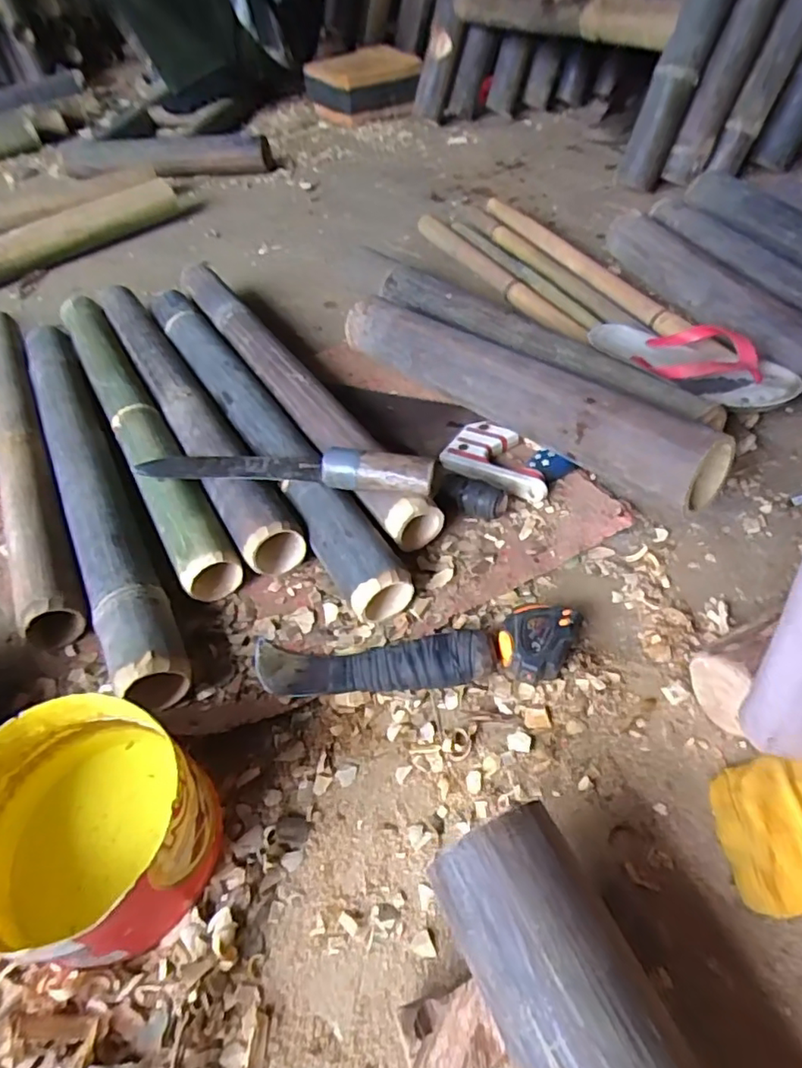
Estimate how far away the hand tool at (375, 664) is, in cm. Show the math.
Opposite edges: (255, 670), (496, 658)
Real size parallel to the image plane ≈ 20.5 cm
Size in the image = √((496 - 255)² + (670 - 658)²) = 241 px
Focal length ≈ 600 px
Depth = focal length · real size / size in the image = 600 · 20.5 / 241 = 51.0 cm
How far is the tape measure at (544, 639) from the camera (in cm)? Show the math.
Opposite edges: (496, 640), (578, 640)
Real size parallel to the image plane ≈ 7.0 cm
Size in the image = 578 - 496 = 82 px
Depth = focal length · real size / size in the image = 600 · 7.0 / 82 = 51.2 cm
